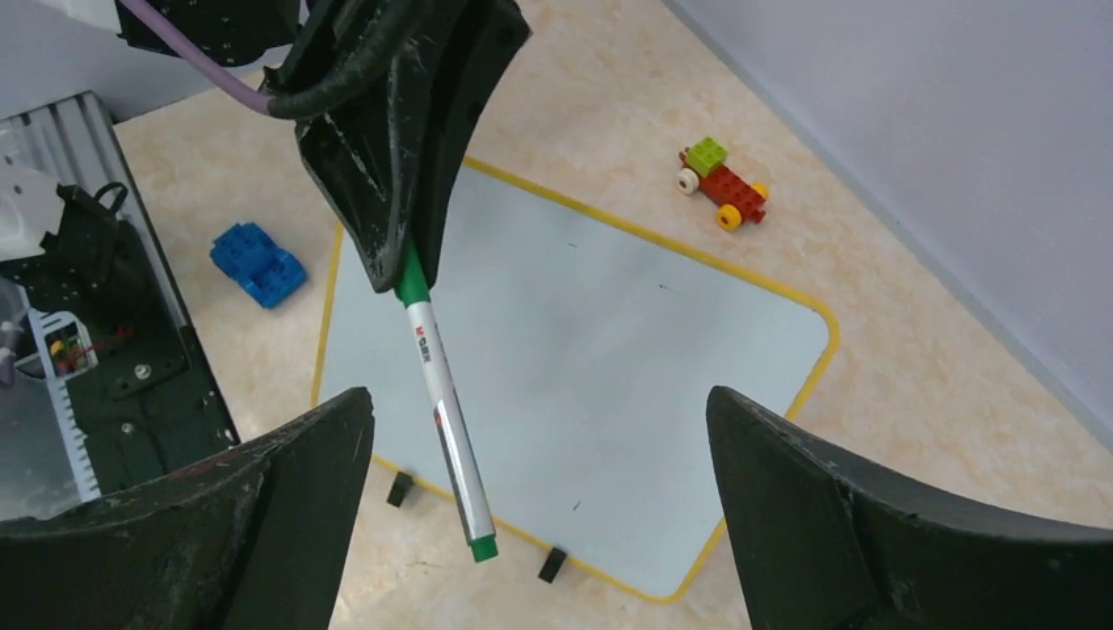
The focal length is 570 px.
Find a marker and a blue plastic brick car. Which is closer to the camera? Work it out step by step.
Marker: at (411, 292), depth ≈ 22.3 cm
Blue plastic brick car: at (252, 261), depth ≈ 56.3 cm
Comparison: 22.3 < 56.3
Closer to the camera: marker
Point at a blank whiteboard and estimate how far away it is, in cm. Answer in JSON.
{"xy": [596, 327], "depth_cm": 38.9}
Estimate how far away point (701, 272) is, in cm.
35.3
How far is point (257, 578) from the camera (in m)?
0.087
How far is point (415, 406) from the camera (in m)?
0.463
